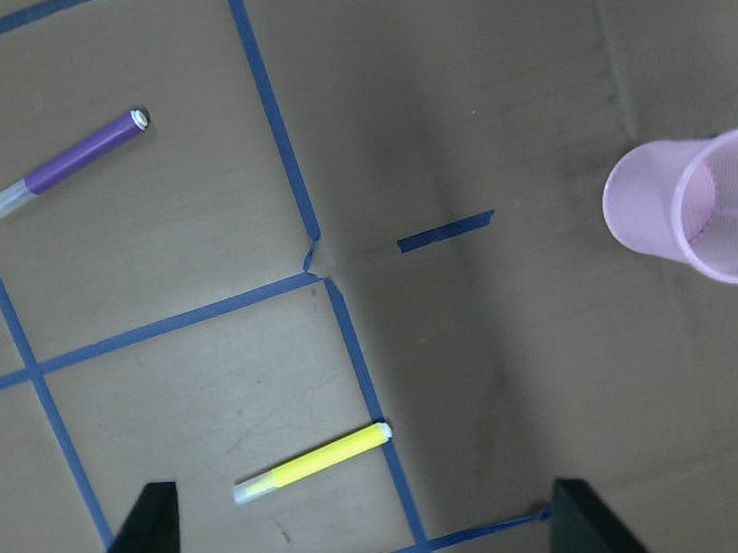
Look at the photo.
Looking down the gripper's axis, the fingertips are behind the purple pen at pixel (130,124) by 28 cm.
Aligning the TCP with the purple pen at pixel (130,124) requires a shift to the left.
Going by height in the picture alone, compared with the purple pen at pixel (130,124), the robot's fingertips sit lower.
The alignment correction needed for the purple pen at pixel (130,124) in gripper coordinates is 15 cm to the left and 13 cm up.
